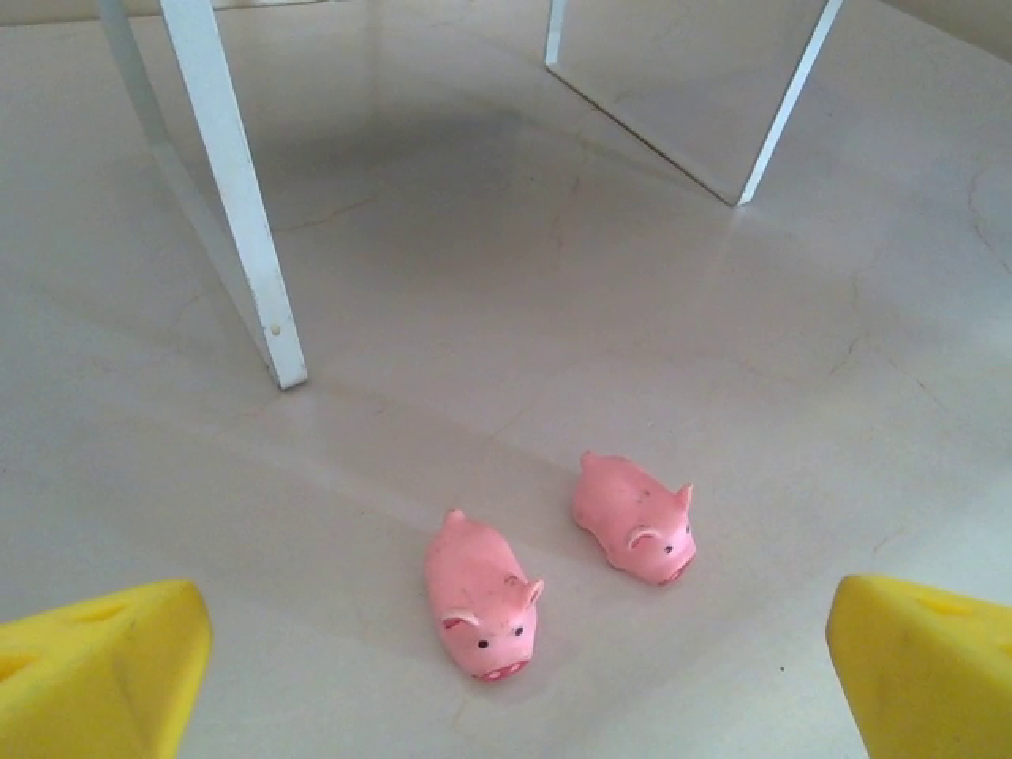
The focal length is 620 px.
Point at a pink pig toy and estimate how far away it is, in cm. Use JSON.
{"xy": [483, 600], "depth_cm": 18.1}
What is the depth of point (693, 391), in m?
0.28
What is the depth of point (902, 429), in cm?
27.4
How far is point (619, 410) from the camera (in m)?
0.27
